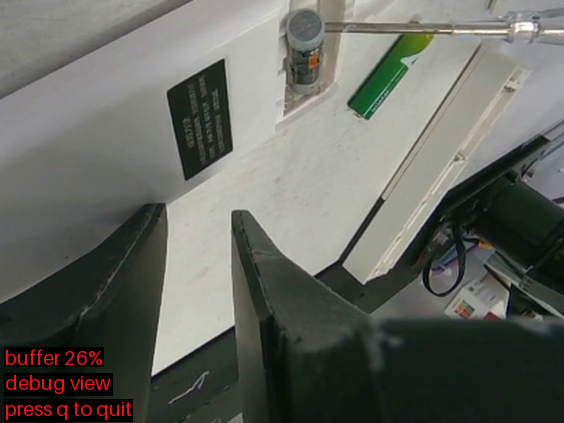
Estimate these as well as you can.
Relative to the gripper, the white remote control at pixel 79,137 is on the left.
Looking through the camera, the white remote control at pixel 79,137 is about 0.11 m away.
